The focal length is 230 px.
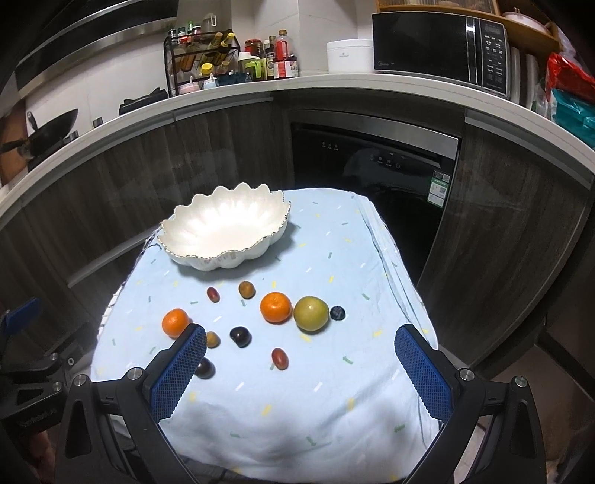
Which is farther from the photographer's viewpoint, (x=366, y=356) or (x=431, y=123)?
(x=431, y=123)

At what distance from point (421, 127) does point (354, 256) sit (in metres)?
0.332

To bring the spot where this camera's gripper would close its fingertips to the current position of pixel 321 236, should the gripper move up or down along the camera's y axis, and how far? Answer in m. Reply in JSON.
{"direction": "up", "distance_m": 0.077}

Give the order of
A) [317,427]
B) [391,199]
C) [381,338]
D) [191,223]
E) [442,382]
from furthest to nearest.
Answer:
[391,199], [191,223], [381,338], [317,427], [442,382]

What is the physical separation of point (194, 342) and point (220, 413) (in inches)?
7.93

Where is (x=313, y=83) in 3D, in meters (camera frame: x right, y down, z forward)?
(0.041, -0.500, 0.526)

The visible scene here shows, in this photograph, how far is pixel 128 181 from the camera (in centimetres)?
52.6

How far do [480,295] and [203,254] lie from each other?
673mm

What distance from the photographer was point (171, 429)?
0.199 metres

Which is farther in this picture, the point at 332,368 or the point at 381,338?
the point at 381,338

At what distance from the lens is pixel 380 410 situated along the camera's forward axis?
0.204m

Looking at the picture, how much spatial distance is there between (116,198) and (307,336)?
67.4 cm

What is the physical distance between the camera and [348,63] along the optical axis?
635 millimetres

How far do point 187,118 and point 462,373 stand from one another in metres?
0.782

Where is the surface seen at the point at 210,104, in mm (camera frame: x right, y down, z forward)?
(-280, -476, 566)

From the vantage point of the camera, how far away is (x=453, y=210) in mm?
438

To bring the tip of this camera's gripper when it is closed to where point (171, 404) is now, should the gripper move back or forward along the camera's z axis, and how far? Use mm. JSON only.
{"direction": "back", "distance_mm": 66}

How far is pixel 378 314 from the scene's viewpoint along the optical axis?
0.317m

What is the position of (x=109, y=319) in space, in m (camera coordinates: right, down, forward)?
(-0.365, 0.121, 0.315)

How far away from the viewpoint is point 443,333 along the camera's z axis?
0.610m

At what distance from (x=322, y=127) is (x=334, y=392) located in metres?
0.699

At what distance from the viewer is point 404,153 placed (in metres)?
0.477

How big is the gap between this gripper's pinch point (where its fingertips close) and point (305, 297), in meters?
0.175

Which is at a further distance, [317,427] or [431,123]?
[431,123]

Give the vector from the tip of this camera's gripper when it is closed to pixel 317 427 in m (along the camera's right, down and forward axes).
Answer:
(0.018, 0.152, 0.073)

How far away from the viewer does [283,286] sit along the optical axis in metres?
0.377

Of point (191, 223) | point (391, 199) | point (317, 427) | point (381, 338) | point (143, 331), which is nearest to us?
point (317, 427)
